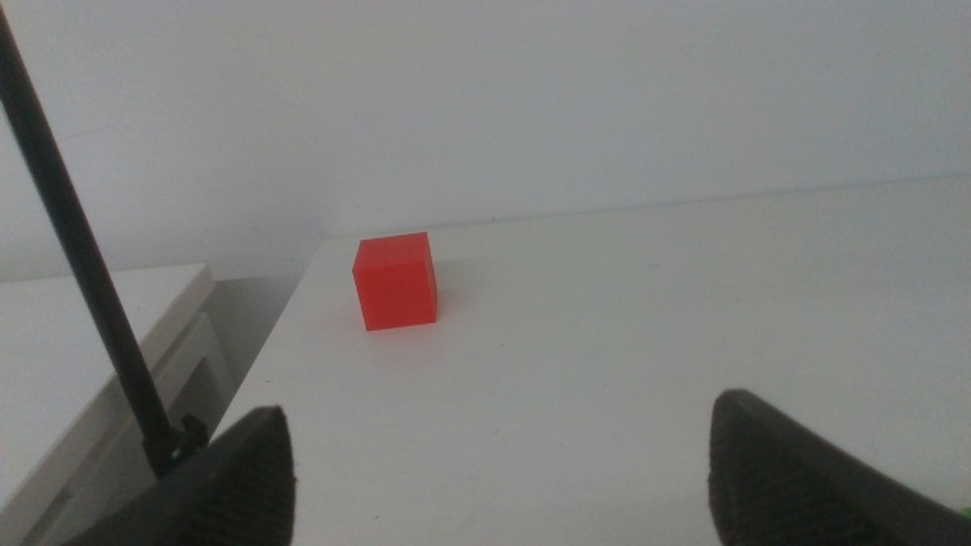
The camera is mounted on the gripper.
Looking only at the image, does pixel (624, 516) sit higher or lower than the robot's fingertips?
Pixel (624, 516) is lower in the image.
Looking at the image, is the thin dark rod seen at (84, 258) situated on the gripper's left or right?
I'm going with left.
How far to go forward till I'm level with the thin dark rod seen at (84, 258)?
Around 314 millimetres to go.
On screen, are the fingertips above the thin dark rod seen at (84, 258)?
No.
